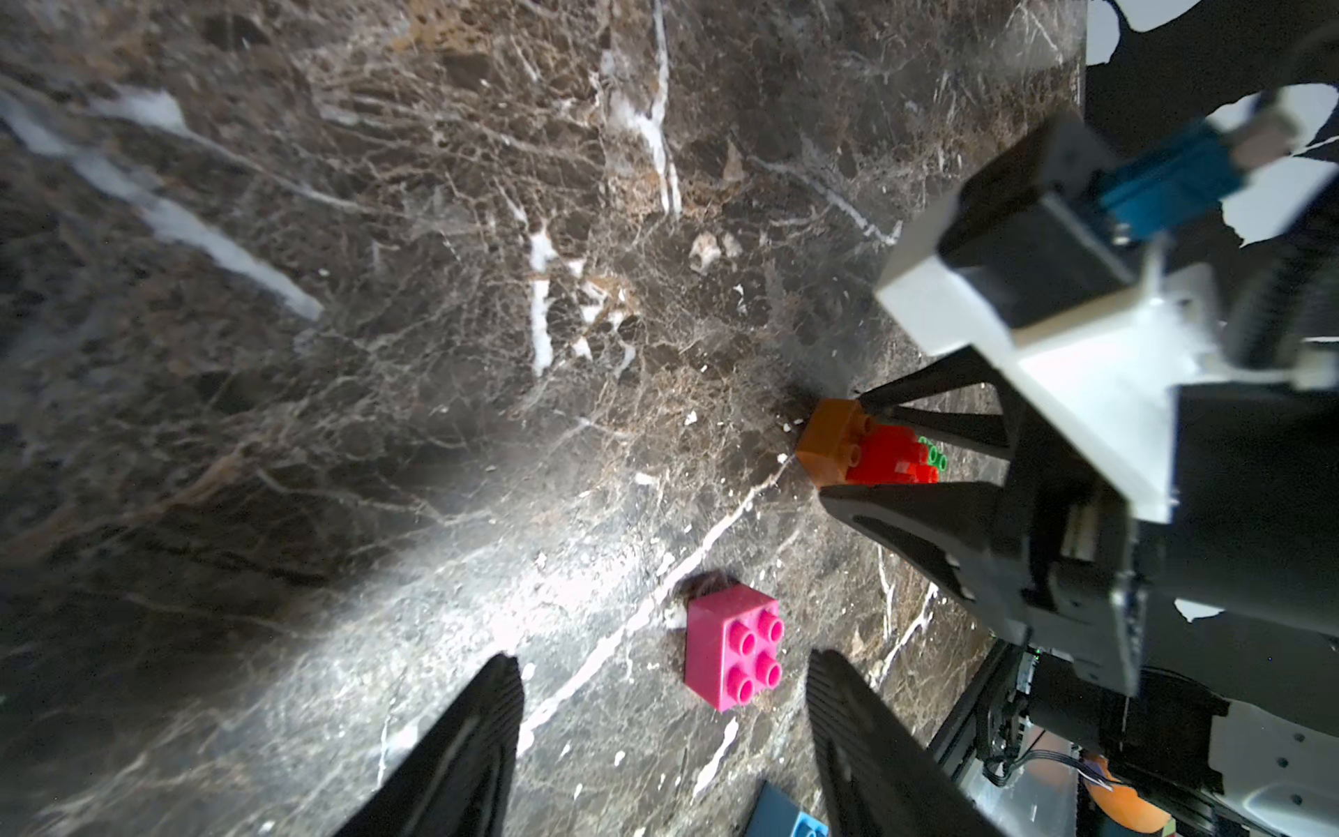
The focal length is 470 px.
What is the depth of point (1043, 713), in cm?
42.7
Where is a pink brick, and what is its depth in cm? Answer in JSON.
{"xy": [736, 626], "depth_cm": 17.1}
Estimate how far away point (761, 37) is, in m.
0.191
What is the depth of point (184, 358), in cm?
9.2
